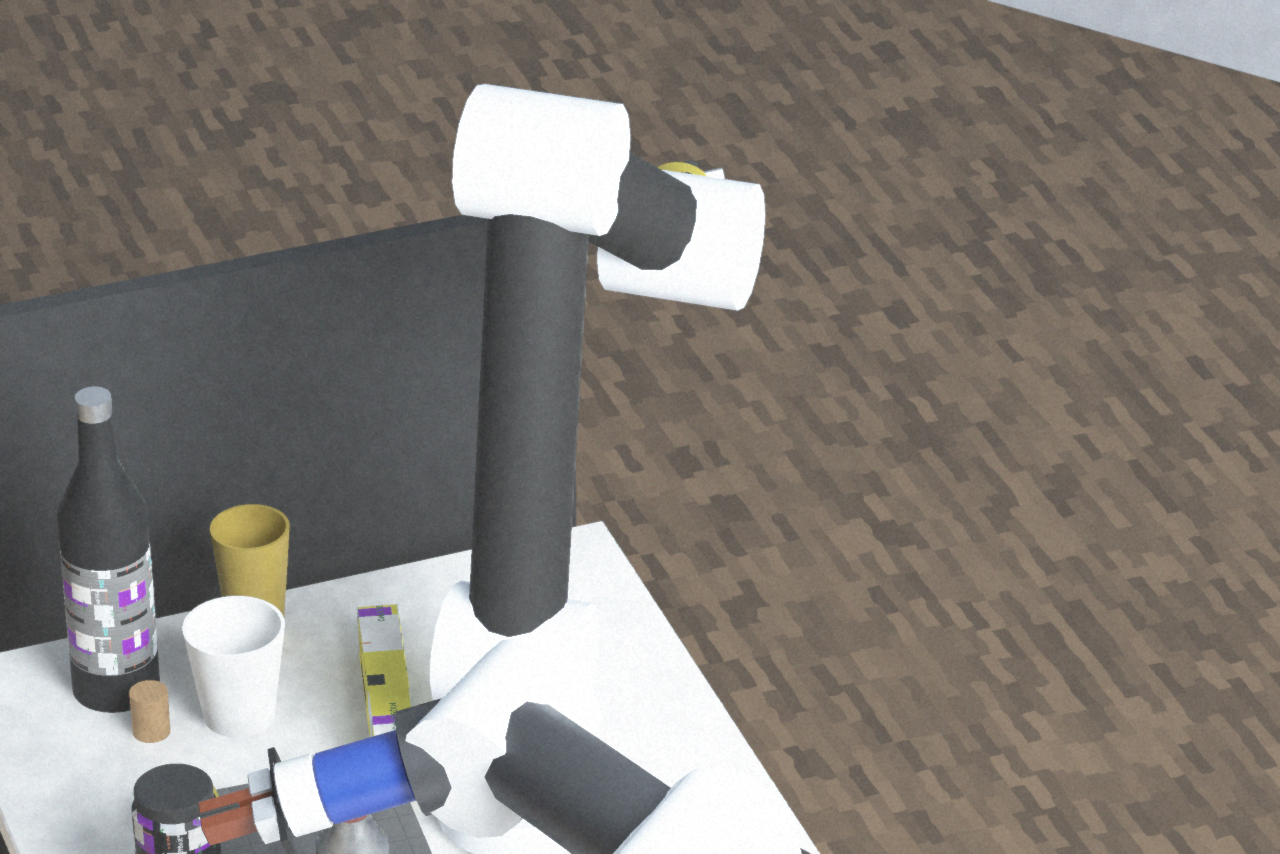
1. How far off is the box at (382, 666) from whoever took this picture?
3.88 m
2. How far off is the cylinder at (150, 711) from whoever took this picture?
3.86 m
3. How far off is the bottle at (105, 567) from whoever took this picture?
3.83 m
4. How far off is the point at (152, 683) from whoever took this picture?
3.88 m
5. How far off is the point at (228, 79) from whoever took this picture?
6.25 m
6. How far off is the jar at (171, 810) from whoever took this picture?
3.58 m
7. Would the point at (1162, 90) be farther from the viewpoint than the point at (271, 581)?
yes
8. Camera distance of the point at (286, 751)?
3.87 m
